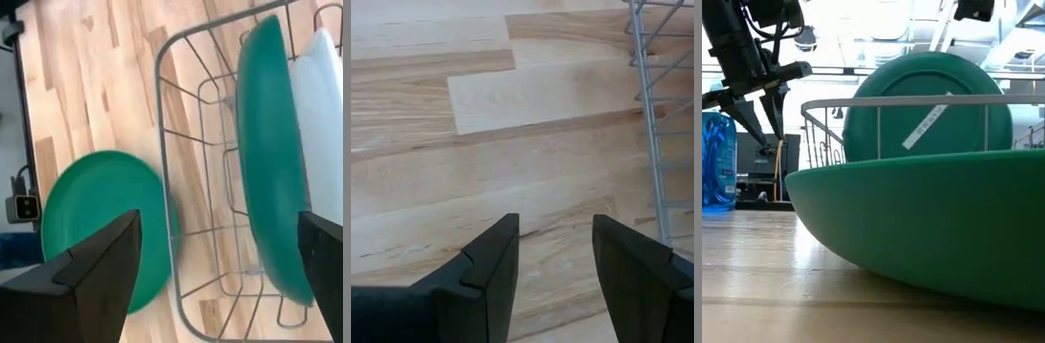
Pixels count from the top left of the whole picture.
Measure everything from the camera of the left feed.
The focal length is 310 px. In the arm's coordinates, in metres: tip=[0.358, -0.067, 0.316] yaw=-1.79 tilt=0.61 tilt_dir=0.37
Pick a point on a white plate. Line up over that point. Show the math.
White plate: pixel (327, 143)
Where the gripper would land: (255, 222)
Gap right in the image: about 0.040 m
Gap up in the image: about 0.045 m
Image right, in the arm's axes = (cos(yaw), sin(yaw)) = (cos(-1.79), sin(-1.79)) = (-0.217, -0.976)
Image up, in the arm's axes = (-sin(yaw), cos(yaw)) = (0.976, -0.217)
Move = gap right * image right + gap up * image up = 0.040 * (-0.217, -0.976) + 0.045 * (0.976, -0.217) = (0.035, -0.049) m
Goal = tip + move = (0.358, -0.067) + (0.035, -0.049) = (0.393, -0.116) m
Length of the move = sqrt(0.035^2 + (-0.049)^2) = 0.060 m
Already lined up (within 0.02 m)? 0.060 >= 0.02, so no
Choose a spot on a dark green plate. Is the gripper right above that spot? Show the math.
Dark green plate: pixel (269, 162)
Where the gripper would land: (255, 222)
Gap right in the image: about 0.009 m
Gap up in the image: about 0.032 m
Image right, in the arm's axes = (cos(yaw), sin(yaw)) = (cos(-1.79), sin(-1.79)) = (-0.217, -0.976)
Image up, in the arm's axes = (-sin(yaw), cos(yaw)) = (0.976, -0.217)
Move = gap right * image right + gap up * image up = 0.009 * (-0.217, -0.976) + 0.032 * (0.976, -0.217) = (0.029, -0.016) m
Goal = tip + move = (0.358, -0.067) + (0.029, -0.016) = (0.387, -0.083) m
Length of the move = sqrt(0.029^2 + (-0.016)^2) = 0.033 m
Lined up (within 0.02 m)? 0.033 >= 0.02, so no
